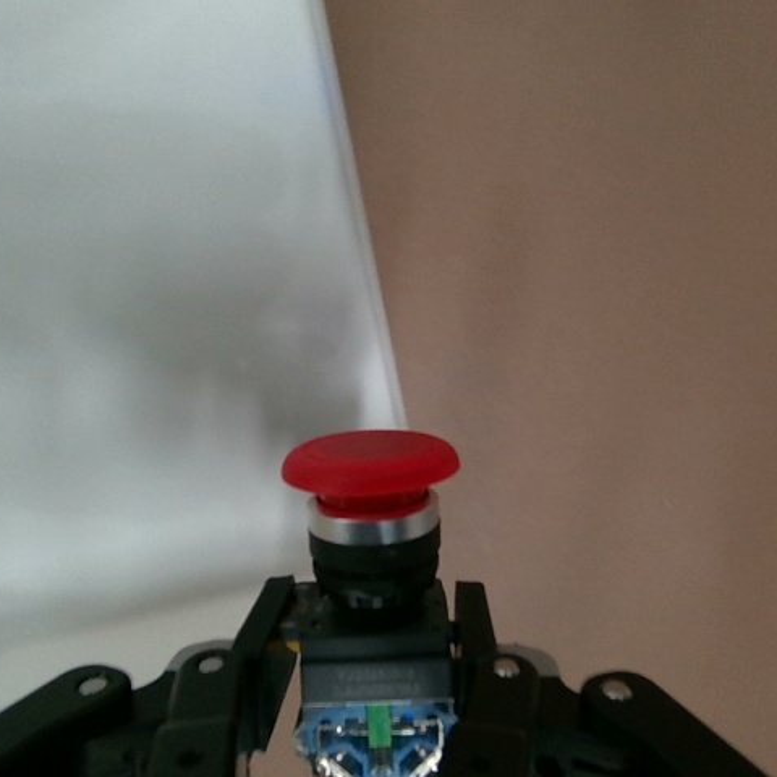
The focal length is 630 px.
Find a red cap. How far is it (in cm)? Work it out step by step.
Pixel: (374, 473)
Endpoints: (282, 475), (450, 475)
Apparent size = 450 - 282 = 168 px
Physical size ≈ 3.8 cm
Depth = focal length × physical size / apparent size = 630 × 3.8 / 168 = 14.2 cm
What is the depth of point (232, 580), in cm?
25.0
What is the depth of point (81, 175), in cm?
22.4
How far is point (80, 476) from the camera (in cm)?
23.7
